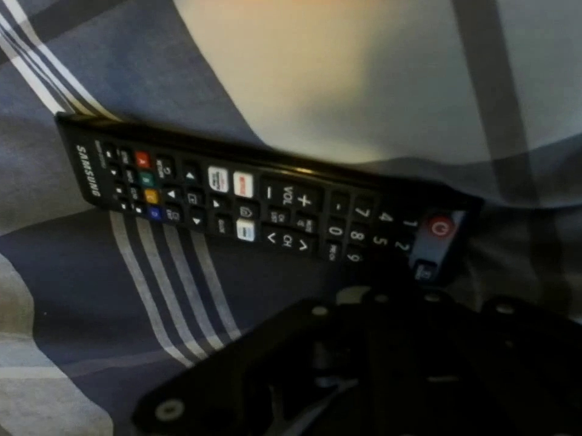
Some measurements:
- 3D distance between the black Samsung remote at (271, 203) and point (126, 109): 3 in
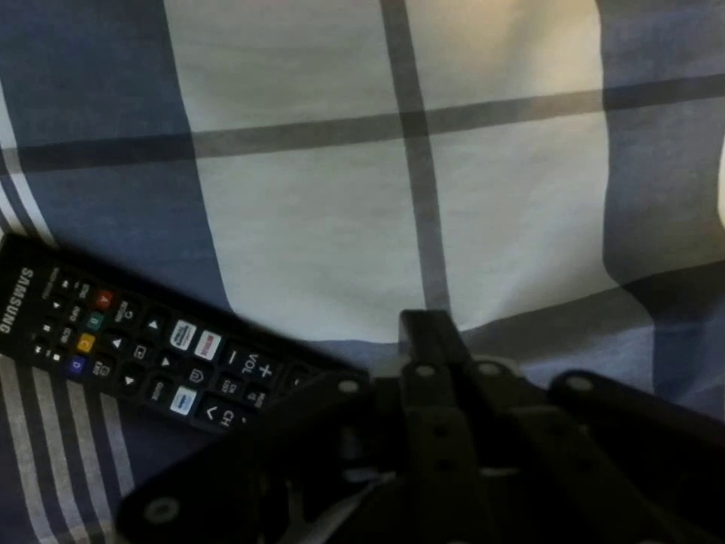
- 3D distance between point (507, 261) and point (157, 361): 5 in
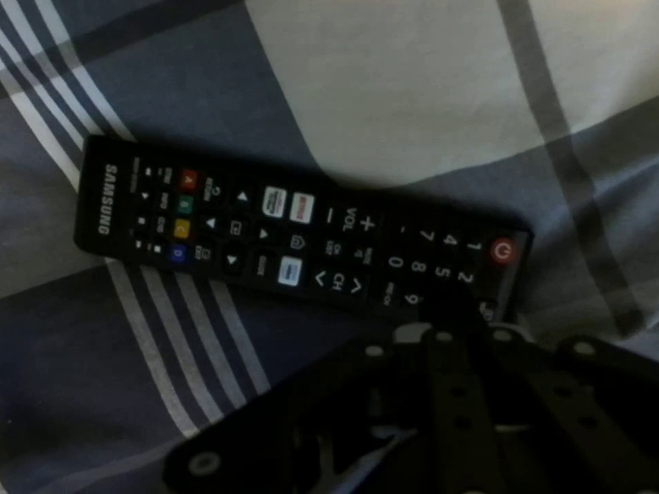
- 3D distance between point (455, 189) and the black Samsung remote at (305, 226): 2 in
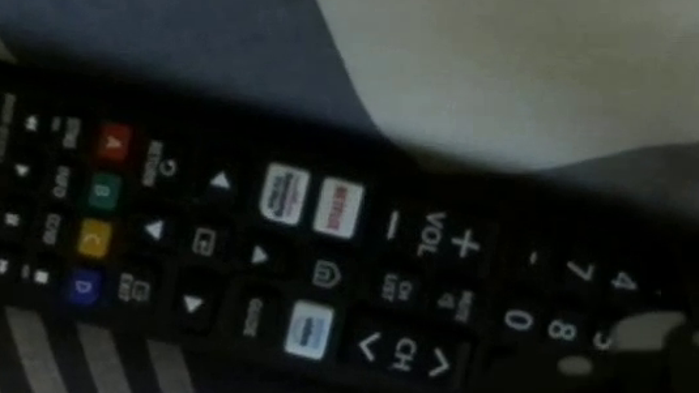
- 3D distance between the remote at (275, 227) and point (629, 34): 3 in
